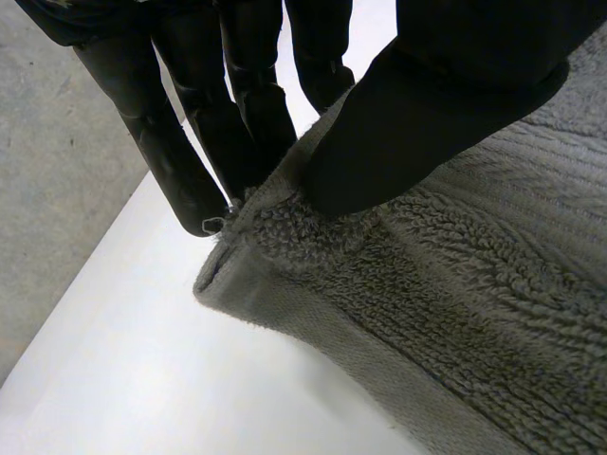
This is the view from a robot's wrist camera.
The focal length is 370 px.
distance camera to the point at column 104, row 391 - 332 mm.
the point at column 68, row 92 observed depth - 474 mm.
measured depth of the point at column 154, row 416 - 277 mm.
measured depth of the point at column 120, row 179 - 533 mm.
